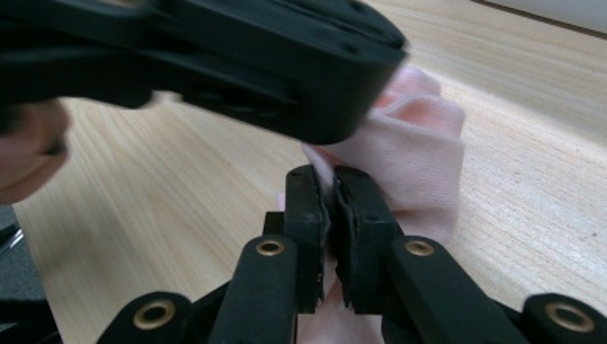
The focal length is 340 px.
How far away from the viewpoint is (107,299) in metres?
0.148

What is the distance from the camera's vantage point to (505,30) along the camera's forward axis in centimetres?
15.1

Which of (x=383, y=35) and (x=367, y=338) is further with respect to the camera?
(x=367, y=338)

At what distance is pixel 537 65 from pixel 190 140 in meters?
0.161

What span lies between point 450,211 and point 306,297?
47 mm

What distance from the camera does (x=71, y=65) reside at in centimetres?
5.1

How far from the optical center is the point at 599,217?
108mm

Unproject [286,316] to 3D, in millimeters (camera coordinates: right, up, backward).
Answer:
(-3, -22, -51)

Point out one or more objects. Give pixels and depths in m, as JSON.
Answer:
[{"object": "tray", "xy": [560, 5], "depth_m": 0.136}, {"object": "pink cloth", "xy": [411, 151], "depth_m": 0.088}]

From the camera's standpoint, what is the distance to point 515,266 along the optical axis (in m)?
0.108

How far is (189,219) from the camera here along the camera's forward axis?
0.155 metres

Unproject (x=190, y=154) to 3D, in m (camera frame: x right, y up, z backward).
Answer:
(-0.058, 0.009, -0.174)

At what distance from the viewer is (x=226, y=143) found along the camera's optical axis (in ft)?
0.557

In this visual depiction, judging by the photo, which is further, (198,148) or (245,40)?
(198,148)

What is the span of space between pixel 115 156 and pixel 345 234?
0.534ft

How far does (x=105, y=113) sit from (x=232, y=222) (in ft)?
0.425

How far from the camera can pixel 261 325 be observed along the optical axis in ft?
0.163

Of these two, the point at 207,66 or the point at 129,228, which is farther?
the point at 129,228
